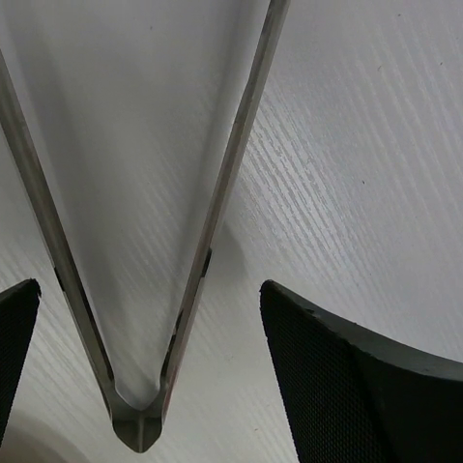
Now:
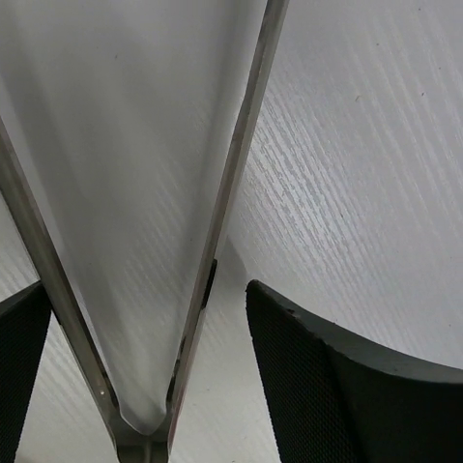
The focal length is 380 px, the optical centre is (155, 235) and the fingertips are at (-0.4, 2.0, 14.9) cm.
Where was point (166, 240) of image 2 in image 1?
[167, 222]
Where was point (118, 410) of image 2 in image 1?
[113, 384]
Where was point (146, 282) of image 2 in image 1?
[143, 264]
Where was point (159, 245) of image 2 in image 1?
[159, 227]
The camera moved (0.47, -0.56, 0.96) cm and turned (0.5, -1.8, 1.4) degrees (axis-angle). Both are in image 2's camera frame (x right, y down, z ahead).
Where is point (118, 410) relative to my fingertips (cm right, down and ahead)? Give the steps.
Match in image 1: (113, 384)
Lens distortion: small
With the camera's turn undone = (113, 384) rotated by (-0.5, 1.8, -1.4) degrees = (129, 388)
Shift in y = 388 - 410 = -22 px
Pixels from centre = 388 - 235 = 153 px
Depth = (focal length · move down - pixels from centre · move ahead) / shift = (380 · (-0.56) - 153 · 0.96) / (-22) = (-212.8 - 146.88) / (-22) = -359.68 / (-22) = 16.3 cm
Right of the camera = (x - centre x) · depth / focal length = (118 - 155) · 16.3 / 380 = -1.6 cm
Down from the camera = (y - centre y) · depth / focal length = (410 - 235) · 16.3 / 380 = 7.5 cm
Offset = (right, down, depth) - fingertips = (-1.6, 7.5, 16.3) - (-0.4, 2.0, 14.9) = (-1.2, 5.5, 1.4) cm
If I closed now, would that point be between the fingertips? no
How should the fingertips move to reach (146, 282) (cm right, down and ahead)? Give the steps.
Match in image 1: (143, 264)
Lens distortion: small
With the camera's turn undone = (143, 264) rotated by (-0.5, 1.8, -1.4) degrees = (156, 267)
Shift in y = 267 - 282 = -15 px
Pixels from centre = 267 - 235 = 32 px
Depth = (focal length · move down - pixels from centre · move ahead) / shift = (380 · (-0.56) - 32 · 0.96) / (-15) = (-212.8 - 30.72) / (-15) = -243.52 / (-15) = 16.2 cm
Right of the camera = (x - centre x) · depth / focal length = (146 - 155) · 16.2 / 380 = -0.4 cm
Down from the camera = (y - centre y) · depth / focal length = (282 - 235) · 16.2 / 380 = 2.0 cm
Offset = (right, down, depth) - fingertips = (-0.4, 2.0, 16.2) - (-0.4, 2.0, 14.9) = (0.0, 0.0, 1.3) cm
If I closed now, would that point be between the fingertips? maybe
